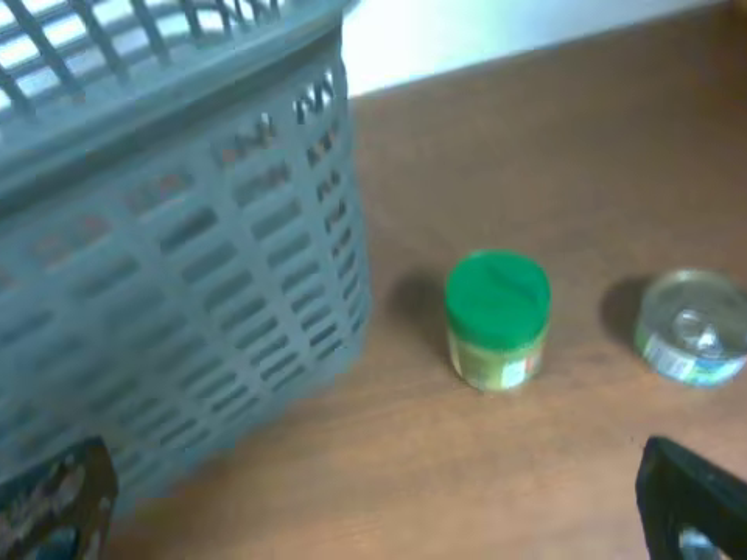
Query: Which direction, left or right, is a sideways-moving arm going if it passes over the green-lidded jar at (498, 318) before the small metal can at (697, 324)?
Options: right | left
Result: right
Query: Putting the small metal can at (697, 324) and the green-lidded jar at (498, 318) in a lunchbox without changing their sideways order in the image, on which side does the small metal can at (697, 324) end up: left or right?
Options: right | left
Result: right
